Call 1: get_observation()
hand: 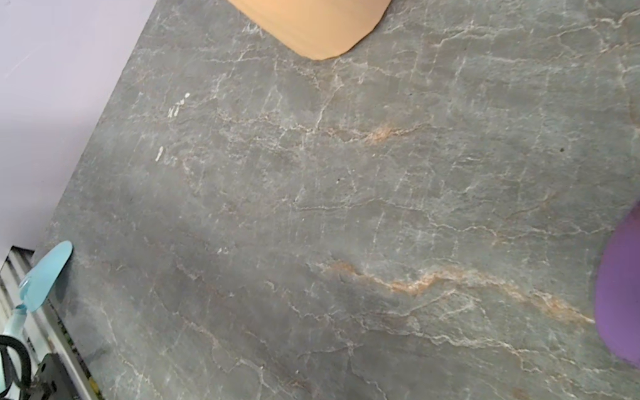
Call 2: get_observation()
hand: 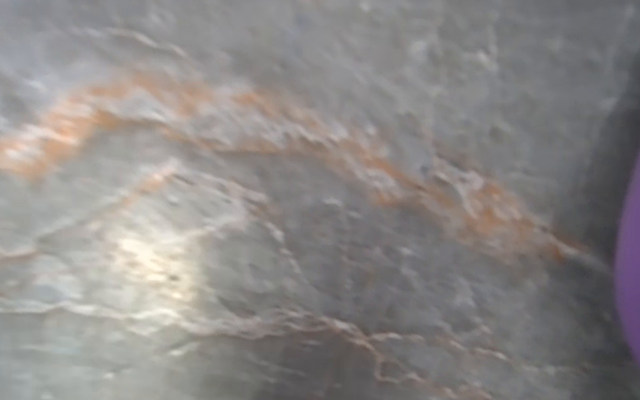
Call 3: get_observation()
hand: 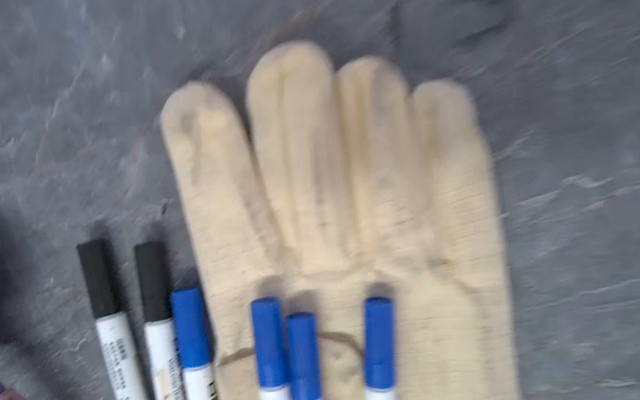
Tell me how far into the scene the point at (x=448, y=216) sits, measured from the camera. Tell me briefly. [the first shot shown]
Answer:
It's 28.3cm away.
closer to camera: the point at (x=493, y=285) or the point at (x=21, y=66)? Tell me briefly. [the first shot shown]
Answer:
The closer one is the point at (x=493, y=285).
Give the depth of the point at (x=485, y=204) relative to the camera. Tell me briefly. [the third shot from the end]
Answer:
About 27.4cm from the camera.
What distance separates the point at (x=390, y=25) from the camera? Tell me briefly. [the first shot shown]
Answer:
Its depth is about 35.9cm.
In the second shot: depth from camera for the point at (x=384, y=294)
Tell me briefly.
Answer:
Around 7.9cm.
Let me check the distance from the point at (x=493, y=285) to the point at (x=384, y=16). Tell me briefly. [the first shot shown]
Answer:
Looks like 22.4cm.
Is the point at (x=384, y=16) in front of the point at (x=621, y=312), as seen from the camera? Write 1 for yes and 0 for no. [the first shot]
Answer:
0
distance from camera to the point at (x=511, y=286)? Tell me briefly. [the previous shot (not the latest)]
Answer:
I'd estimate 7.9cm.
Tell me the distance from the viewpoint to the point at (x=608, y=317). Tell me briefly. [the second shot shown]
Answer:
That's 8.1cm.
